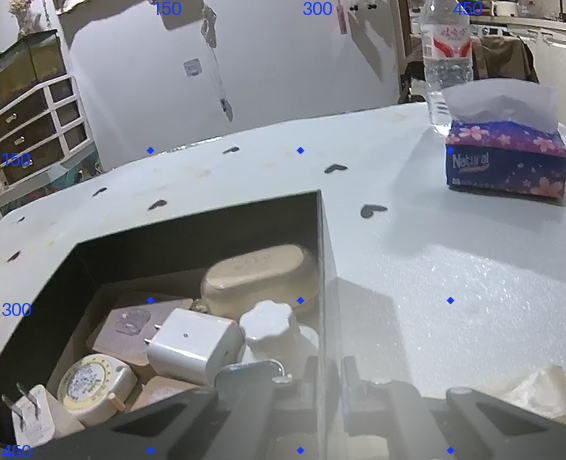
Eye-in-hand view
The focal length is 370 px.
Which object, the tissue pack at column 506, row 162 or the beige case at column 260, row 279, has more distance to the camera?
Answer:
tissue pack
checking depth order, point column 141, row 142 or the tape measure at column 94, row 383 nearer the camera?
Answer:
tape measure at column 94, row 383
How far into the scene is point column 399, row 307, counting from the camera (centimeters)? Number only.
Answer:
21.5
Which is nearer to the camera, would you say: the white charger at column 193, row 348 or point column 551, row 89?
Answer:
white charger at column 193, row 348
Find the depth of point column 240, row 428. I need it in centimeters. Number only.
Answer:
6.8
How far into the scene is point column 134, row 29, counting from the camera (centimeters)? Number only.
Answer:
104.9
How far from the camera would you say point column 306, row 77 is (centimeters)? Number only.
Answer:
112.0
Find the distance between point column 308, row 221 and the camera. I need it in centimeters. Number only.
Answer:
22.9
